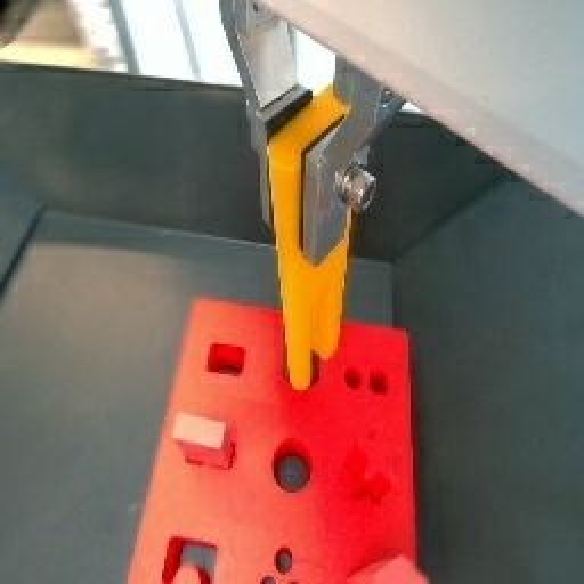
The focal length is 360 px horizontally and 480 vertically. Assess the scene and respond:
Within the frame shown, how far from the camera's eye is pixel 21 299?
0.44 meters

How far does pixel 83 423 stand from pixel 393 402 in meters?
0.33

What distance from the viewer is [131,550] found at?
1.089 ft

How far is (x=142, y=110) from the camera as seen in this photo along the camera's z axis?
40.3 cm

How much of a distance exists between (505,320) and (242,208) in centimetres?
30.6

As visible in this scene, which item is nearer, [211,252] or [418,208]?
[418,208]

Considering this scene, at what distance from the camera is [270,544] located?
0.962ft

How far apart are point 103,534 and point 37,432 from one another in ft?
0.38

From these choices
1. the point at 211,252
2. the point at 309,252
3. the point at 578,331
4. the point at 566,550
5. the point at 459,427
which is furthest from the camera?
the point at 211,252

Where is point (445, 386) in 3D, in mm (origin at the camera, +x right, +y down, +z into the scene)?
(160, 71, 354)

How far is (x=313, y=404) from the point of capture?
0.34 m

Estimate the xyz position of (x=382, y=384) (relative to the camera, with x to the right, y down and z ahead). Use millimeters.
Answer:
(99, 71, 364)

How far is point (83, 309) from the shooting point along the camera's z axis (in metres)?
0.43

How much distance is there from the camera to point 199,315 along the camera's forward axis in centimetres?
37.9

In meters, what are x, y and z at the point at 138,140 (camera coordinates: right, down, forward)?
(-0.176, -0.136, 0.423)

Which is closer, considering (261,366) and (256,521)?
(256,521)

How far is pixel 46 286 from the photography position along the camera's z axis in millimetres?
447

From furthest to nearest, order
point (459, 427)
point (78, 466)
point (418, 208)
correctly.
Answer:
point (418, 208), point (78, 466), point (459, 427)

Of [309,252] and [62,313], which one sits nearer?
[309,252]

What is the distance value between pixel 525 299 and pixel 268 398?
24.7 centimetres

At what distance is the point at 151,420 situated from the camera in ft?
1.25

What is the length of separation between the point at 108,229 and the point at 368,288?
355mm

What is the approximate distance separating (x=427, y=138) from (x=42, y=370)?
47.0 centimetres
